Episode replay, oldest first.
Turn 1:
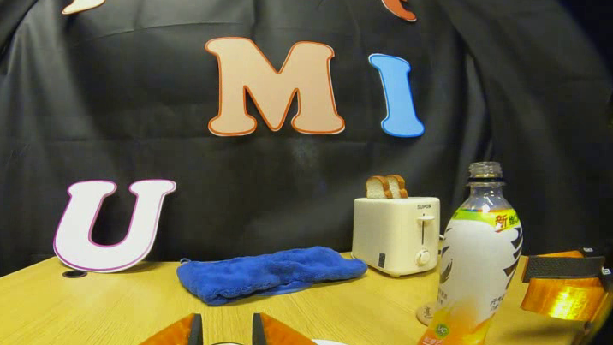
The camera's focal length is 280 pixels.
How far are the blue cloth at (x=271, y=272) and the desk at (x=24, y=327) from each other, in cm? 38
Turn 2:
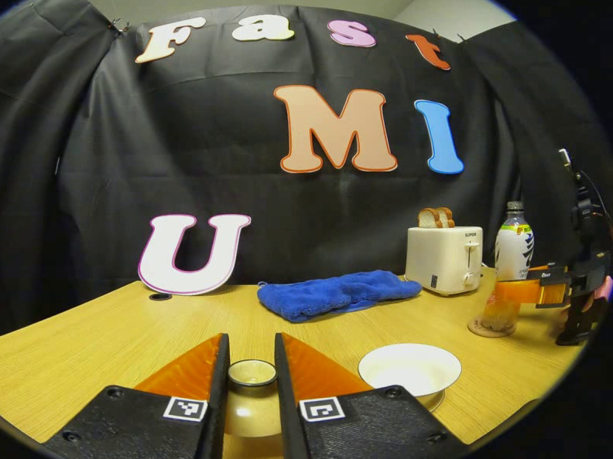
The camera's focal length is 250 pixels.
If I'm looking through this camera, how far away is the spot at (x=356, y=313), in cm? 42
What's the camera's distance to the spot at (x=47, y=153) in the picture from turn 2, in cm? 38
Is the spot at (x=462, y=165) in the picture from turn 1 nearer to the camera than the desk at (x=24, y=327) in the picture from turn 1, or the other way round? desk at (x=24, y=327) in the picture from turn 1
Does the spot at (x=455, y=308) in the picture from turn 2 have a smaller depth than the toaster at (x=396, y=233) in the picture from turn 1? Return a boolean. True
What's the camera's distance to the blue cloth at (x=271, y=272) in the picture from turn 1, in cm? 42
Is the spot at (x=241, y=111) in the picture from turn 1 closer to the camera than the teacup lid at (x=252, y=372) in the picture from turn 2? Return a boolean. False
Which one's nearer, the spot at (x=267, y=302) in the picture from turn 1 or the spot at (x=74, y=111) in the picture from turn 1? spot at (x=267, y=302) in the picture from turn 1
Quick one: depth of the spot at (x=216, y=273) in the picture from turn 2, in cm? 55
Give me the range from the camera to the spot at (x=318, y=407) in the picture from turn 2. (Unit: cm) 6
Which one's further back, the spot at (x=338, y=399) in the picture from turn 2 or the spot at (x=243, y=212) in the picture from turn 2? spot at (x=243, y=212) in the picture from turn 2
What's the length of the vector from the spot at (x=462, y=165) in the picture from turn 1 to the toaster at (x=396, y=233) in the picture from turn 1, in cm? 43
